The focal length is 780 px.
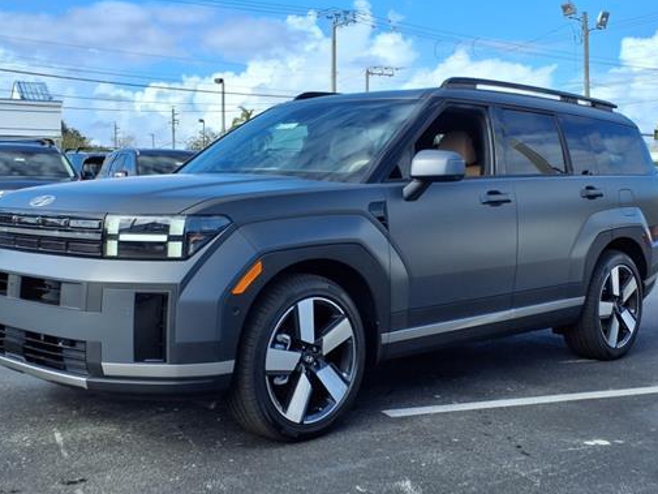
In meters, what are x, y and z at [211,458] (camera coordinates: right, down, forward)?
(-0.56, 1.01, 3.79)

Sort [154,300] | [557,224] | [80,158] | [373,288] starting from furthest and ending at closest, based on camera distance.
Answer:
1. [80,158]
2. [557,224]
3. [373,288]
4. [154,300]

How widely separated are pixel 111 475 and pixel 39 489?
31cm

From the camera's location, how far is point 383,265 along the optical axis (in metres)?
4.20

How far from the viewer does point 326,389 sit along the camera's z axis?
4012mm

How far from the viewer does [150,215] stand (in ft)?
11.6

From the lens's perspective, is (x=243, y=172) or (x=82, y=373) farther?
(x=243, y=172)

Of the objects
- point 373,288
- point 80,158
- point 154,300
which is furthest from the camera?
point 80,158

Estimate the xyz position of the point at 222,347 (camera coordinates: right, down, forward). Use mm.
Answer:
(-483, 453, 3543)

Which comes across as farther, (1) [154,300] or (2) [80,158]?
(2) [80,158]

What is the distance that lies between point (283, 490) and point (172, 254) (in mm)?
1138

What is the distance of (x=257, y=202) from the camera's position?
373 centimetres

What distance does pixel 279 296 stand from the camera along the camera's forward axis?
3.77m

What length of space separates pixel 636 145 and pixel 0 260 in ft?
16.4

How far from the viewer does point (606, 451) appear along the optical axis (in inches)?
156

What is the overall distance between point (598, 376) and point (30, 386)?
3805 millimetres

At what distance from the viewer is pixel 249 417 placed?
3768mm

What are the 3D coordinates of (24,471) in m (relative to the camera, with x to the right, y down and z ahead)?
(-1.42, 1.04, 3.63)

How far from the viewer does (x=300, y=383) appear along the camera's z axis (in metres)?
3.90

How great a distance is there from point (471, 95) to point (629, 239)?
1.99 meters

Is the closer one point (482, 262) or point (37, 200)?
point (37, 200)

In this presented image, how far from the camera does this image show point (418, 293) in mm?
4408

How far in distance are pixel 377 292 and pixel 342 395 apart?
1.87 feet
